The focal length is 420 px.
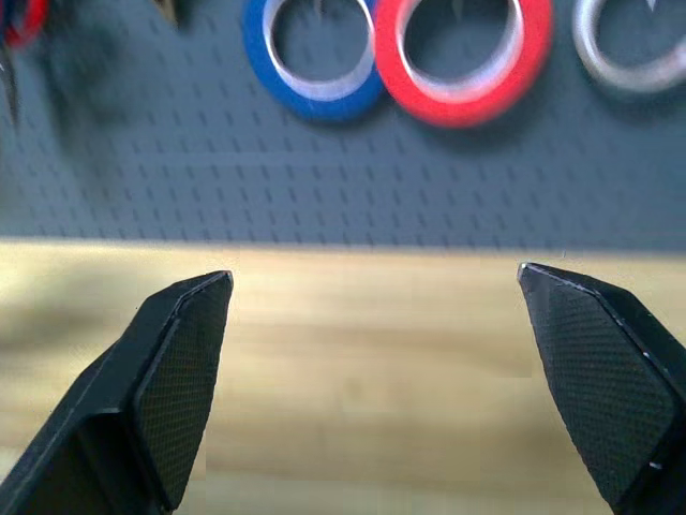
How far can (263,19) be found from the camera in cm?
31.4

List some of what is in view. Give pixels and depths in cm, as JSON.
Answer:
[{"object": "blue roll", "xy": [314, 58], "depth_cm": 33.6}]

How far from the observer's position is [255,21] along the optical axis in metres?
0.315

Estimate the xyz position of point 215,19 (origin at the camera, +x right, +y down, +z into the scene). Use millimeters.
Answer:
(-95, -190, 336)

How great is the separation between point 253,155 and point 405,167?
0.145 meters

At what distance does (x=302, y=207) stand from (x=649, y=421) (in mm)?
388

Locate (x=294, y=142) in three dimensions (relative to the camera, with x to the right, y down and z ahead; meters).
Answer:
(-0.037, -0.106, 0.390)

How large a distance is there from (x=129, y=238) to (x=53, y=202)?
0.299 ft

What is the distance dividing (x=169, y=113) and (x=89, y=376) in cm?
37.8

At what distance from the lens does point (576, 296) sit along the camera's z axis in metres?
0.080

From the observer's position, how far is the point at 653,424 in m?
0.061

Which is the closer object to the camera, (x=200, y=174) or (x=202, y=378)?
(x=202, y=378)

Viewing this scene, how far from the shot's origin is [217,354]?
91mm

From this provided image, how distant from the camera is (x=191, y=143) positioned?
40.6 centimetres

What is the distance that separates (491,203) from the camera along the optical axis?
40.2 centimetres

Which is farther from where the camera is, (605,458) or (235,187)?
(235,187)

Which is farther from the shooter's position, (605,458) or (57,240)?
(57,240)

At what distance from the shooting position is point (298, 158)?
0.400 m
